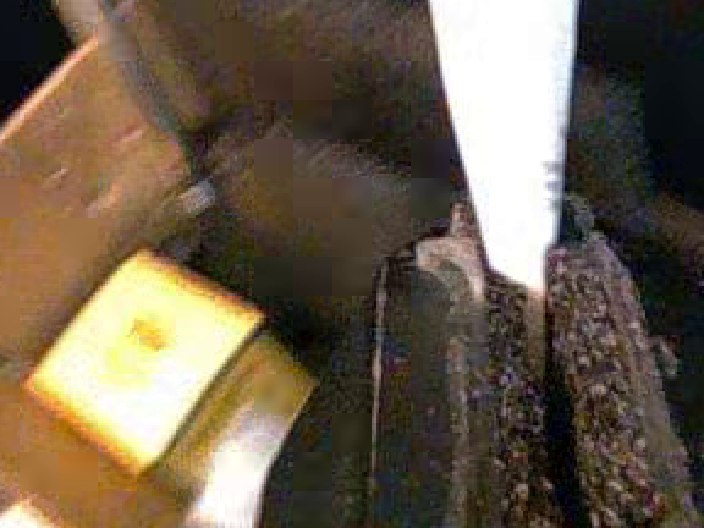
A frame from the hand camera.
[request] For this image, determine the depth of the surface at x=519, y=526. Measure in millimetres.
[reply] 67 millimetres.
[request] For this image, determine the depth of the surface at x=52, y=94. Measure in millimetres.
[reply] 496 millimetres.
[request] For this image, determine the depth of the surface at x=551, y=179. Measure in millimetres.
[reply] 83 millimetres.
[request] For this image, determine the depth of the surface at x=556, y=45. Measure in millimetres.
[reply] 79 millimetres.
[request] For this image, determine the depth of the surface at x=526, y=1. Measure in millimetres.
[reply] 78 millimetres.
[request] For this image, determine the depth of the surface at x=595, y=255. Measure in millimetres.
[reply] 82 millimetres.
